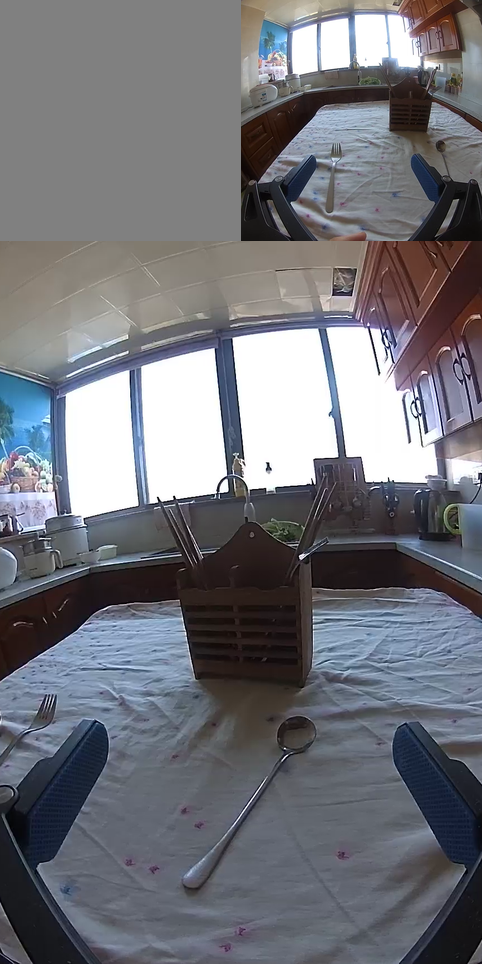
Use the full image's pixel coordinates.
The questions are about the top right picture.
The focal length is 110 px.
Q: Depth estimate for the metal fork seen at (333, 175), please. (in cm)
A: 21.2 cm
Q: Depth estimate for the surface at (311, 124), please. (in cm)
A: 46.4 cm
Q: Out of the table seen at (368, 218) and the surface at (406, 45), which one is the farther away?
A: The surface at (406, 45)
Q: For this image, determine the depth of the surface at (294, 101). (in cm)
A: 117.9 cm
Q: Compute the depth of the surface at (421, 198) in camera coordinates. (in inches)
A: 5.7 in
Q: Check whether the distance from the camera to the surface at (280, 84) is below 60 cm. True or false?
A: False
